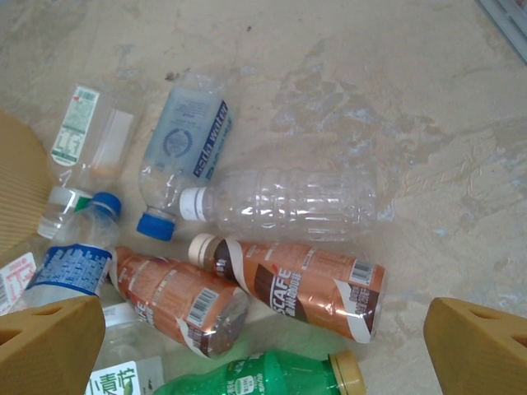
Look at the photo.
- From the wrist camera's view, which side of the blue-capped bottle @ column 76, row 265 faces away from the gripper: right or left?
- Left.
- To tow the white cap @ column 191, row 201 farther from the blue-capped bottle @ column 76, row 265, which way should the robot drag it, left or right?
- Right.
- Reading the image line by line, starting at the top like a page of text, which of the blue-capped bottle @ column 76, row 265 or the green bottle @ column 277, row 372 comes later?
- The green bottle.
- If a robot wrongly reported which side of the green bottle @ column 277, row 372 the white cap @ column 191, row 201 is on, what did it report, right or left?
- Right.
